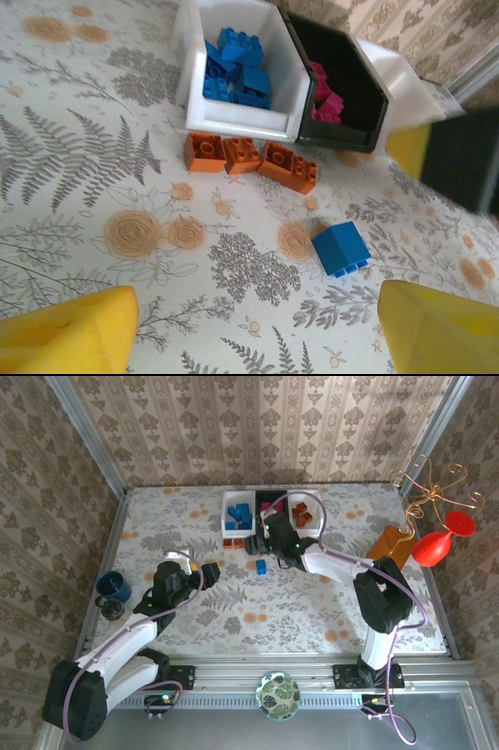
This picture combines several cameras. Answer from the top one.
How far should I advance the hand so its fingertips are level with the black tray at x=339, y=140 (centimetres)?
It's 28.0 centimetres.
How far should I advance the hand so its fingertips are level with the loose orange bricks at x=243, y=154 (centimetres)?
It's 20.7 centimetres.
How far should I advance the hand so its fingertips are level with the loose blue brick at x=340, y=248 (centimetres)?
It's 15.2 centimetres.
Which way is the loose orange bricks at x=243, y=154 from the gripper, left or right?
I'd say left.
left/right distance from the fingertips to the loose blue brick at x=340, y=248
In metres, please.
Roughly 0.077 metres right for the loose blue brick at x=340, y=248.
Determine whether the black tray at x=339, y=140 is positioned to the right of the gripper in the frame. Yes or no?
Yes.
